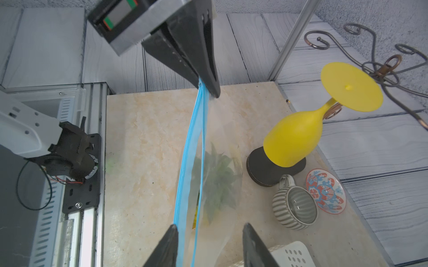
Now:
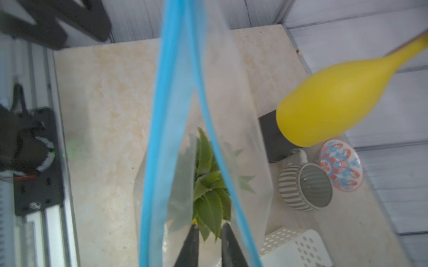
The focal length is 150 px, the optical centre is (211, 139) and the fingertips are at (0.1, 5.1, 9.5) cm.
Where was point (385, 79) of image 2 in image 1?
[318, 125]
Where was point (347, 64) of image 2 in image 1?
[299, 111]
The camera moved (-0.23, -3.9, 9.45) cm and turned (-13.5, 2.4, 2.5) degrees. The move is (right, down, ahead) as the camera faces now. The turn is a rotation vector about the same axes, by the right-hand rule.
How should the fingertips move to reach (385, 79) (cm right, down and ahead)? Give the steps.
In image 1: (318, 125)
Lens distortion: small
With the camera's turn undone = (318, 125) rotated by (13.5, -2.4, -2.5) degrees = (313, 84)
Disparity in x = 313 - 385 = -72 px
Pixels from centre = 313 - 211 = 102 px
Depth = (focal length · move right - pixels from centre · move ahead) / disparity = (150 · (-0.23) - 102 · 9.45) / (-72) = (-34.5 - 963.9) / (-72) = -998.4 / (-72) = 13.9 cm
Right of the camera ≈ 16.2 cm
Down from the camera ≈ -5.2 cm
From the fingertips = (right, down, depth) - fingertips = (16.2, -5.2, 13.9) - (0.1, 5.1, 9.5) = (16.1, -10.3, 4.4) cm
Would closing now pinch that exact spot? no
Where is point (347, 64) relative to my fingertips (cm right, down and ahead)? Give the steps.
In image 1: (299, 111)
Lens distortion: small
With the camera's turn undone = (299, 111) rotated by (13.5, -2.4, -2.5) degrees = (295, 69)
Disparity in x = 295 - 347 = -52 px
Pixels from centre = 295 - 211 = 84 px
Depth = (focal length · move right - pixels from centre · move ahead) / disparity = (150 · (-0.23) - 84 · 9.45) / (-52) = (-34.5 - 793.8) / (-52) = -828.3 / (-52) = 15.9 cm
Right of the camera ≈ 14.4 cm
Down from the camera ≈ -7.5 cm
From the fingertips = (right, down, depth) - fingertips = (14.4, -7.5, 15.9) - (0.1, 5.1, 9.5) = (14.3, -12.6, 6.4) cm
Would closing now pinch that exact spot? no
